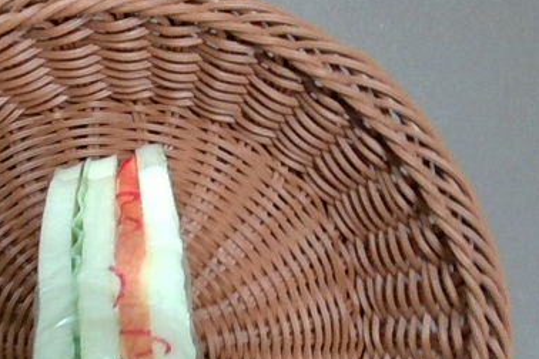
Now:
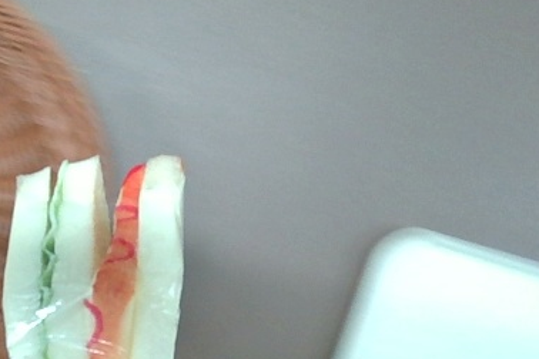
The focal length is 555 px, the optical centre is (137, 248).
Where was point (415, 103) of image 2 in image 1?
out of view
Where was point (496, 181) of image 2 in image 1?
out of view
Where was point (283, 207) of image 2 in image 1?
out of view
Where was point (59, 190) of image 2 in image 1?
moved
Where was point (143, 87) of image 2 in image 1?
hidden
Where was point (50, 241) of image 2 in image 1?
moved
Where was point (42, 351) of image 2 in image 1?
moved
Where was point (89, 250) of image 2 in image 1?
moved
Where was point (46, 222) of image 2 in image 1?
moved
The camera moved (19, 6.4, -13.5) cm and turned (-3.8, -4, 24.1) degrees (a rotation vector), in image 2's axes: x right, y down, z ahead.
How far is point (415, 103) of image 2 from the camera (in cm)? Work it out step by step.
Same point in image 1: out of view, so can't triangulate
Depth by eye: about 38.7 cm
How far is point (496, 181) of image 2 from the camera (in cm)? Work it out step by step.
Same point in image 1: out of view, so can't triangulate
Depth by eye: about 39.7 cm
